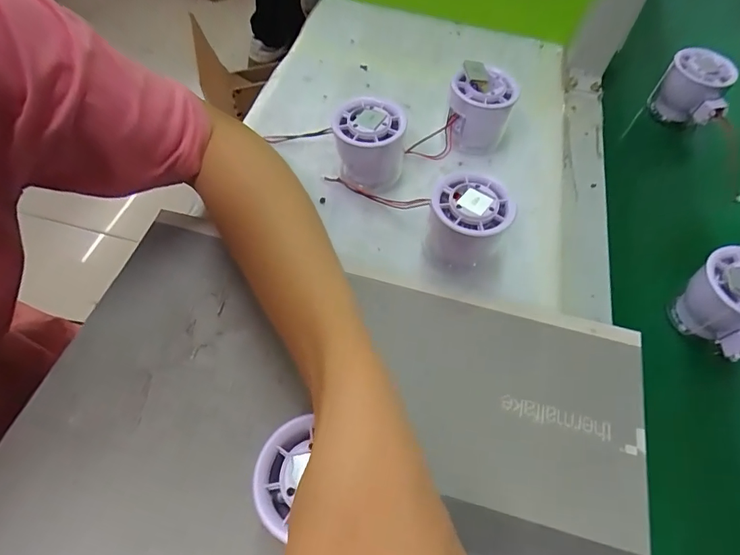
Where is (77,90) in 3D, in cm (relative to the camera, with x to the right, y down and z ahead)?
(-15.6, -10.0, 24.0)

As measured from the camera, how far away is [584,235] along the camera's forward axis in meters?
0.455

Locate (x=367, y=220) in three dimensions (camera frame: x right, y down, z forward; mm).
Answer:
(-2, -46, 365)

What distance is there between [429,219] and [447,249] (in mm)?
27

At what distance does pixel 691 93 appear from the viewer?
17.57 inches

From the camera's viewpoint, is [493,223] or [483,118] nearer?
[493,223]

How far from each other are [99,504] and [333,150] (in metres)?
0.304

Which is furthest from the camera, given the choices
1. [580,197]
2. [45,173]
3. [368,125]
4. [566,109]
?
[566,109]

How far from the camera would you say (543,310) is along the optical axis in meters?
0.321

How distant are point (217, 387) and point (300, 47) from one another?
14.94 inches

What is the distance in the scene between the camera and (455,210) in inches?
11.98

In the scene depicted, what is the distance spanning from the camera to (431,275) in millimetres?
336

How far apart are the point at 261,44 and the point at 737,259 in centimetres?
170.9

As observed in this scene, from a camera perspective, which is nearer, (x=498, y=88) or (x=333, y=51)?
(x=498, y=88)

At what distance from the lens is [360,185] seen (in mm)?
374

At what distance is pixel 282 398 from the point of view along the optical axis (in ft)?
0.914

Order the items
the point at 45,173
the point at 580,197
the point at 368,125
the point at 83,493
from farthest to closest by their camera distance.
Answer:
the point at 580,197 → the point at 368,125 → the point at 45,173 → the point at 83,493

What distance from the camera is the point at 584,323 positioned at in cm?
31.4

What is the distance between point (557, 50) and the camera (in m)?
0.515

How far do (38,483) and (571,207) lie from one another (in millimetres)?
449

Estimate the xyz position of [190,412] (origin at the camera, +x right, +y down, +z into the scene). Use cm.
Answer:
(-10.9, 8.2, 27.2)

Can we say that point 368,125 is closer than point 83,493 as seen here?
No

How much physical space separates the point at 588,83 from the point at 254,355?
451mm
